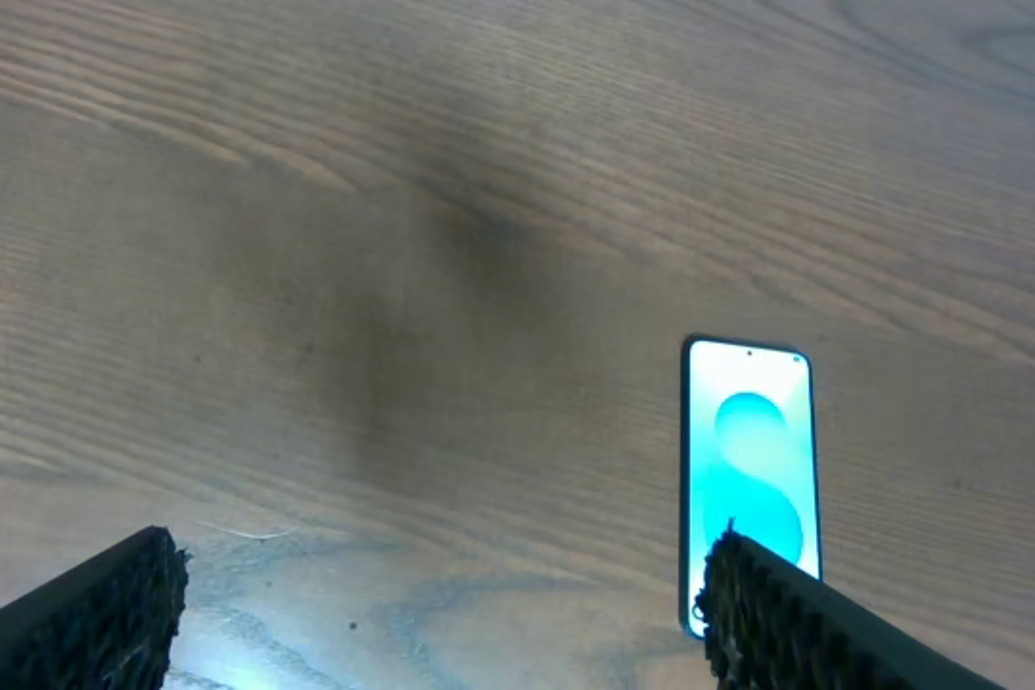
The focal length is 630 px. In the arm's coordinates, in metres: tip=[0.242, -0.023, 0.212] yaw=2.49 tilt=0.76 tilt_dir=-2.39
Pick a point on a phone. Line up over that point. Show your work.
Phone: pixel (748, 485)
Going straight down, the gripper lands at: (375, 541)
Error right in the picture ~ 0.201 m
Error up in the picture ~ 0.030 m
Picture right, in the arm's axes = (cos(yaw), sin(yaw)) = (cos(2.49), sin(2.49)) = (-0.795, 0.606)
Picture up, in the arm's axes = (-sin(yaw), cos(yaw)) = (-0.606, -0.795)
Move = error right * picture right + error up * picture up = 0.201 * (-0.795, 0.606) + 0.030 * (-0.606, -0.795) = (-0.178, 0.098) m
New position = tip + move = (0.242, -0.023) + (-0.178, 0.098) = (0.064, 0.075) m
Distance to move = sqrt((-0.178)**2 + 0.098**2) = 0.203 m
Lined up before moving (within 0.02 m)? 0.203 >= 0.02, so no
